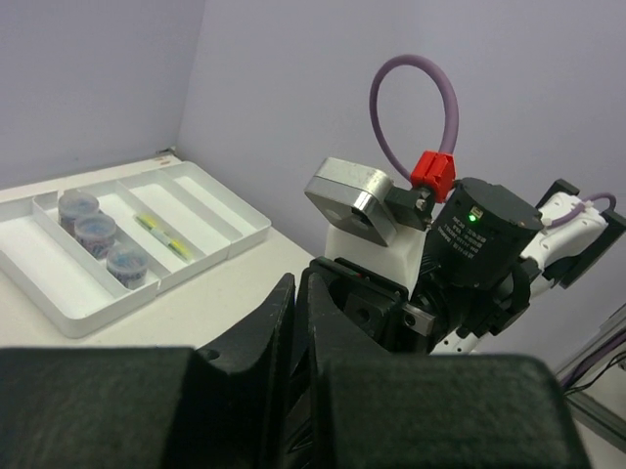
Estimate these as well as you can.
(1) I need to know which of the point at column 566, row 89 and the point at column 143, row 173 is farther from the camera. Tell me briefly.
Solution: The point at column 143, row 173 is farther.
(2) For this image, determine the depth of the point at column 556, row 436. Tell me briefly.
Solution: The camera is 1.2 inches from the point at column 556, row 436.
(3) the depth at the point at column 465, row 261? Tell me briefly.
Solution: Somewhere near 9.4 inches.
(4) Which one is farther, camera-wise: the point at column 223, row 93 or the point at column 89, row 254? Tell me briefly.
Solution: The point at column 223, row 93 is more distant.
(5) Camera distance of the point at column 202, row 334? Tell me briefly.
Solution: Somewhere near 23.4 inches.
